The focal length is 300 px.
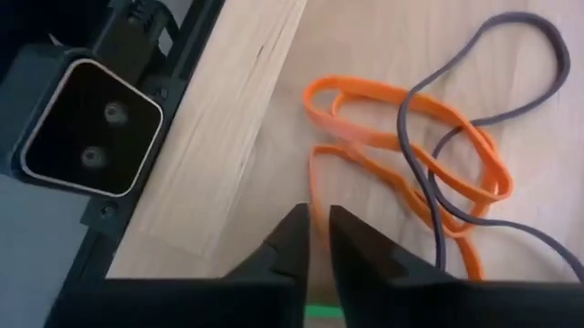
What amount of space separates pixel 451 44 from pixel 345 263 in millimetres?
103

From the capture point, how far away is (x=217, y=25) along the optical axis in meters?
0.153

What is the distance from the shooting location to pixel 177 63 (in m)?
0.146

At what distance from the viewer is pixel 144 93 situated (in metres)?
0.129

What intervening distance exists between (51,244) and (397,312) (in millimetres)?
153

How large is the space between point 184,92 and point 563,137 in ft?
0.516

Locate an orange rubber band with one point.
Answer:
(380, 138)

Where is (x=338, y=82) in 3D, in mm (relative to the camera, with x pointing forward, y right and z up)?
(123, 19, 35)

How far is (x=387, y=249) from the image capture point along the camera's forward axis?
0.072 metres

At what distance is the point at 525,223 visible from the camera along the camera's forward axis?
99mm

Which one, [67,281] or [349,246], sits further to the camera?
[67,281]

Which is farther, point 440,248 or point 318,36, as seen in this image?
point 318,36

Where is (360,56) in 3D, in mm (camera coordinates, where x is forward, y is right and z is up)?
(131, 30, 49)

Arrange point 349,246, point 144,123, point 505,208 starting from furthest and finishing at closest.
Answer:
point 144,123 > point 505,208 > point 349,246

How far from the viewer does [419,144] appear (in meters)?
0.113

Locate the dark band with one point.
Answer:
[511, 55]

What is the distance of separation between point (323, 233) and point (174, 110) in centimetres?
9.0

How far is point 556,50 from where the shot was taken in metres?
0.114

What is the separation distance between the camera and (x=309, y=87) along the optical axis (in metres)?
0.125
